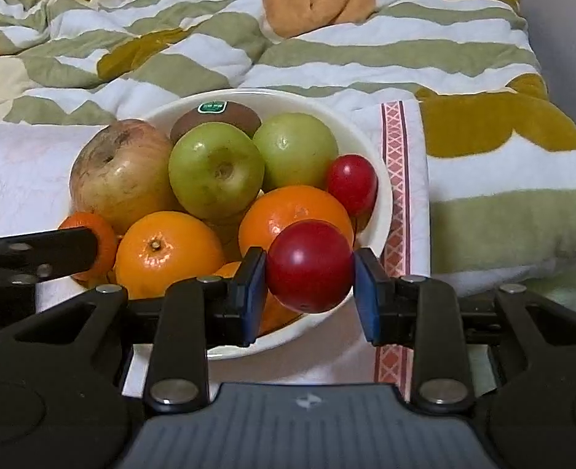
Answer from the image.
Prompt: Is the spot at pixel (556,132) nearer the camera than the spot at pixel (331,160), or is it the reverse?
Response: The spot at pixel (331,160).

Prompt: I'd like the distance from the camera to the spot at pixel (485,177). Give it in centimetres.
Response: 41.8cm.

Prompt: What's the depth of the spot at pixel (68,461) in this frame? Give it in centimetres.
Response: 4.6cm.

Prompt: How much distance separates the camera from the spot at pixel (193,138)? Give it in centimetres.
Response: 23.3cm.

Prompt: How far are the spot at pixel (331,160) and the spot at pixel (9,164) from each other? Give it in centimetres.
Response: 28.0cm.

